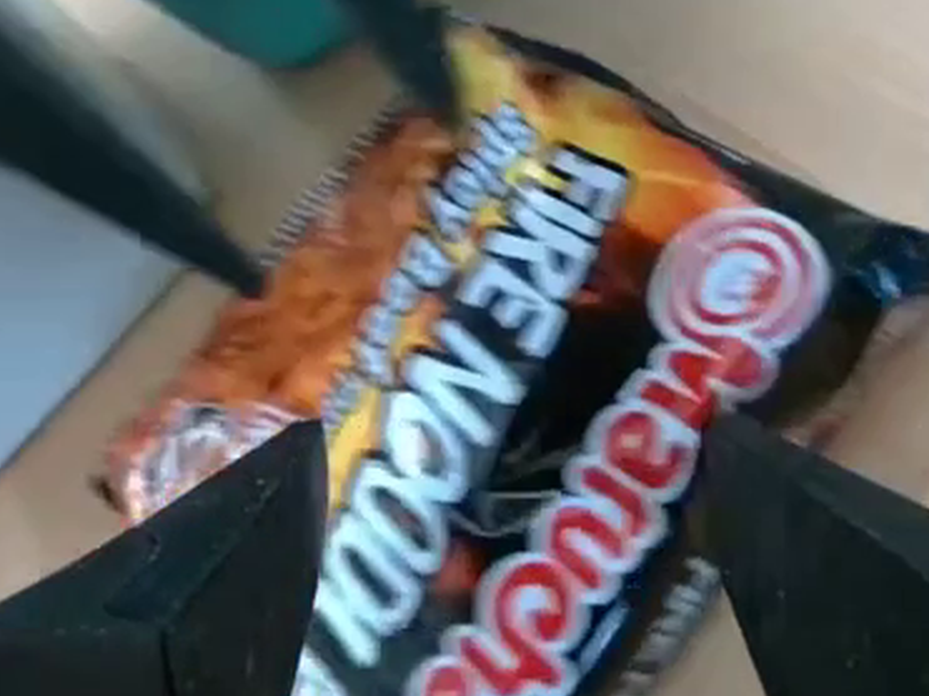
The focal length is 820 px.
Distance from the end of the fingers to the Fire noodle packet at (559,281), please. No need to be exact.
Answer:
3cm
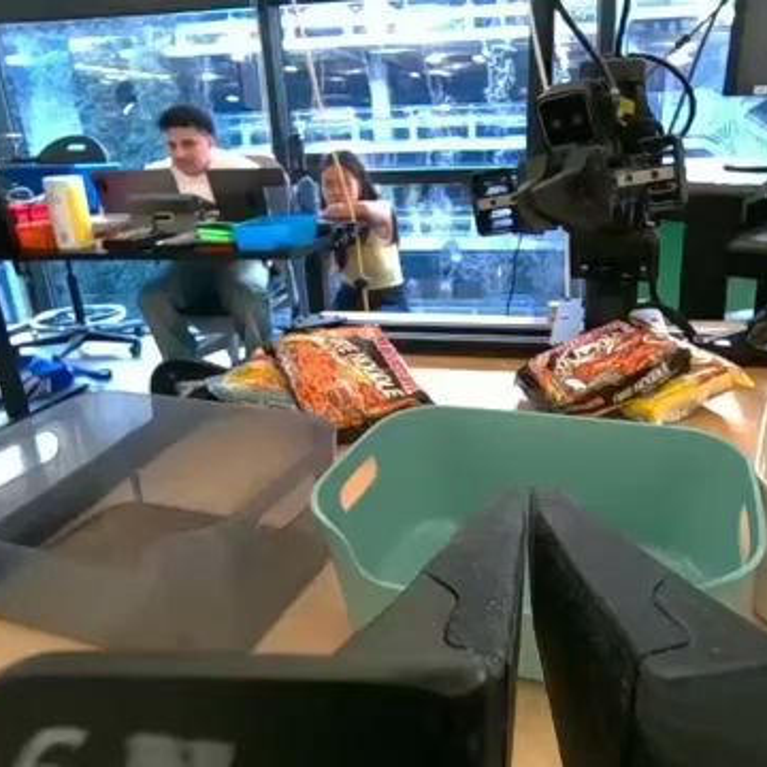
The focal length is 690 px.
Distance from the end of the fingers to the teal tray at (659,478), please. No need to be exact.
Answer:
31cm
